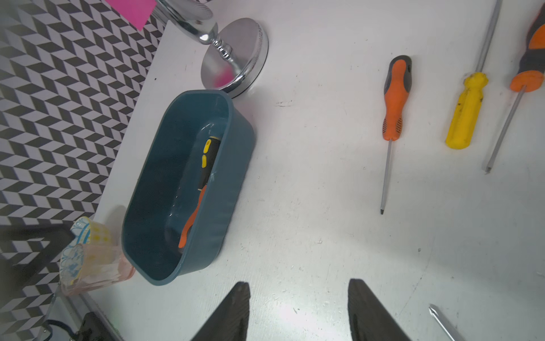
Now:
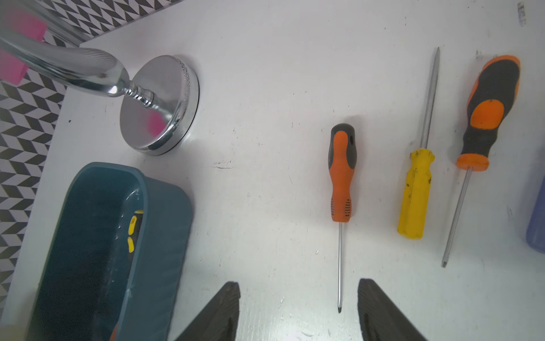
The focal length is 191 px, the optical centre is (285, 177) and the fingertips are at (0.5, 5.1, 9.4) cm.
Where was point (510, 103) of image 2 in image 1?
out of view
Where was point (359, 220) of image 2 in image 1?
[408, 140]
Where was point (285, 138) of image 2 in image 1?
[344, 78]
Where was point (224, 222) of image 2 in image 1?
[281, 148]
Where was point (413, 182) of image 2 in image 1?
[465, 99]
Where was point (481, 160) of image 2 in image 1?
[536, 75]
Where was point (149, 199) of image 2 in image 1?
[232, 117]
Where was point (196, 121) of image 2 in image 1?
[263, 71]
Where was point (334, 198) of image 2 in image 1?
[387, 118]
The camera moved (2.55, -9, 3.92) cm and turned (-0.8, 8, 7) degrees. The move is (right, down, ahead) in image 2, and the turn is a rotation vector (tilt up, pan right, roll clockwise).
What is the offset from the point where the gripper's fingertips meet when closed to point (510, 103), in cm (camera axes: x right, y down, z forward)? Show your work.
Match in image 1: out of view, so can't triangulate
Depth by eye: about 13.3 cm
Right of the camera: about 15.8 cm
Down from the camera: about -5.0 cm
From the fingertips = (right, down, depth) - fingertips = (15.8, -5.0, 13.3) - (0.5, 5.1, 9.4) = (15.3, -10.1, 3.9) cm
Between the fingers? no
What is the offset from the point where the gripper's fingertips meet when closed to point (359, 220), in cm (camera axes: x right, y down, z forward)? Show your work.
Match in image 1: (408, 140)
Lens distortion: small
Corrected for the turn = (408, 140) rotated by (0.8, -8, -7) degrees = (369, 128)
Shift in y = 128 - 220 = -92 px
Pixels from centre = 128 - 177 = -49 px
Depth = (focal length * move down - pixels from centre * move ahead) / shift = (191 * (-9) - (-49) * 3.92) / (-92) = (-1719 - (-192.08)) / (-92) = -1526.92 / (-92) = 16.6 cm
Right of the camera: about 6.5 cm
Down from the camera: about 3.5 cm
From the fingertips = (right, down, depth) - fingertips = (6.5, 3.5, 16.6) - (0.5, 5.1, 9.4) = (6.0, -1.6, 7.2) cm
Between the fingers? no
